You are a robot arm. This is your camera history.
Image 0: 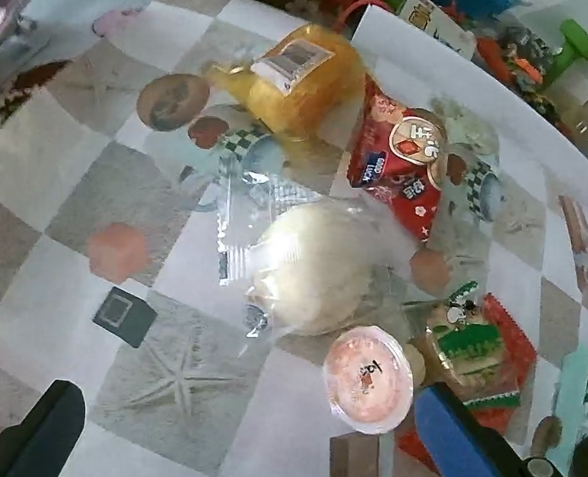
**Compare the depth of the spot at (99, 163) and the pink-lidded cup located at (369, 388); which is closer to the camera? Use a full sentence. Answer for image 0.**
Between the spot at (99, 163) and the pink-lidded cup located at (369, 388), the lens is nearest to the pink-lidded cup located at (369, 388).

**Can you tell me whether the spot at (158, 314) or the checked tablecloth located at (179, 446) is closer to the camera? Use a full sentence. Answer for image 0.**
Of the checked tablecloth located at (179, 446) and the spot at (158, 314), the one nearer the lens is the checked tablecloth located at (179, 446).

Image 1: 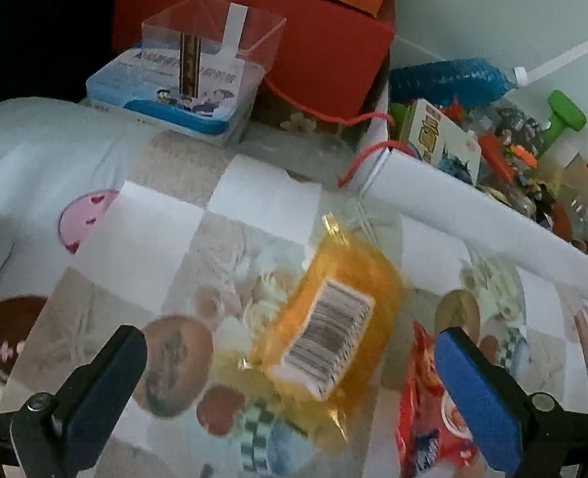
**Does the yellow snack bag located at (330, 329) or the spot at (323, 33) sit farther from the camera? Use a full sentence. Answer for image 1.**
Of the yellow snack bag located at (330, 329) and the spot at (323, 33), the one farther from the camera is the spot at (323, 33).

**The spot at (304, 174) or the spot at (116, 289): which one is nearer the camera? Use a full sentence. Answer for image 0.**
Of the spot at (304, 174) and the spot at (116, 289), the shallower in depth is the spot at (116, 289).

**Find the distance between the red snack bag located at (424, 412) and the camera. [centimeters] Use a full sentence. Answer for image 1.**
The red snack bag located at (424, 412) is at a depth of 13.0 cm.

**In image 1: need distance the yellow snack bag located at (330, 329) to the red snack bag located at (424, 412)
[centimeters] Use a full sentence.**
In the real scene, the yellow snack bag located at (330, 329) and the red snack bag located at (424, 412) are separated by 6.0 cm, point to point.

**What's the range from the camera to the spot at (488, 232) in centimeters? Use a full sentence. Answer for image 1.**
The depth of the spot at (488, 232) is 25.8 cm.

